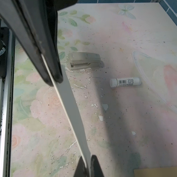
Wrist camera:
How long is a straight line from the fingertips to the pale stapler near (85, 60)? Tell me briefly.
The Euclidean distance from the gripper fingertips to the pale stapler near (85, 60) is 30.7 cm.
